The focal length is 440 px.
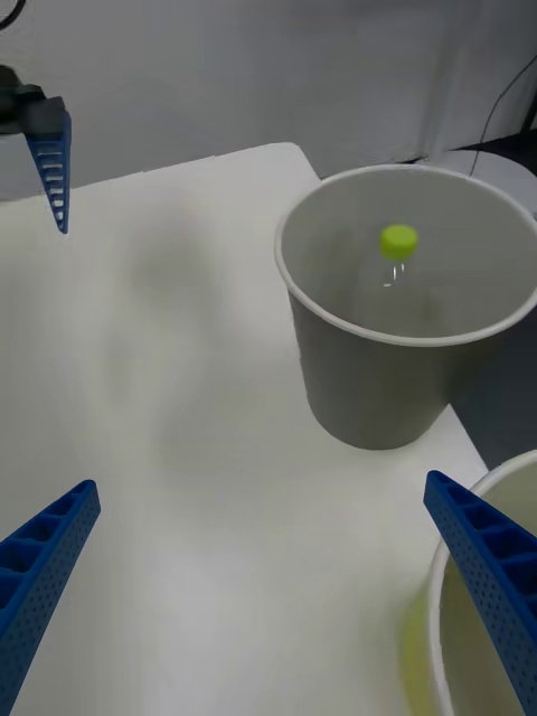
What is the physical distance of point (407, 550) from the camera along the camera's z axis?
42.6cm

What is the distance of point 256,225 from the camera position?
2.386ft

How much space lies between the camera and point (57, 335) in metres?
0.621

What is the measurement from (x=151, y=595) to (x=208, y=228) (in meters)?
0.545

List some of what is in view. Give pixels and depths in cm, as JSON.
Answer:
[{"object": "gray bin", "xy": [392, 380], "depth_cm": 33.9}]

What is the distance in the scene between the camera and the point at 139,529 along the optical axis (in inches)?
18.03

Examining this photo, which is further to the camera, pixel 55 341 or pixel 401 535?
pixel 55 341

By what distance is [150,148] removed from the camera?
165.0 cm

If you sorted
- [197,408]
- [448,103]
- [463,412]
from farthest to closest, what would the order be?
[448,103] → [463,412] → [197,408]

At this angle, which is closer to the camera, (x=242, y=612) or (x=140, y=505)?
(x=242, y=612)

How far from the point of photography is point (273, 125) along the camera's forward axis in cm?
172.6

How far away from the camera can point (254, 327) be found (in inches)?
23.78

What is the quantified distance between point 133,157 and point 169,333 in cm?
133.4

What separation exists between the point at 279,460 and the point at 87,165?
156.5 cm

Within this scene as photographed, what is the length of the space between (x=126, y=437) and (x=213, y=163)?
577mm

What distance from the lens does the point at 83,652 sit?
0.397 meters

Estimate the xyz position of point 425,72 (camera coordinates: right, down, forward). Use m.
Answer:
(0.646, -1.160, 1.738)

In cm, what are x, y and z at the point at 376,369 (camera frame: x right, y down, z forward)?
(8.4, 0.6, 33.1)
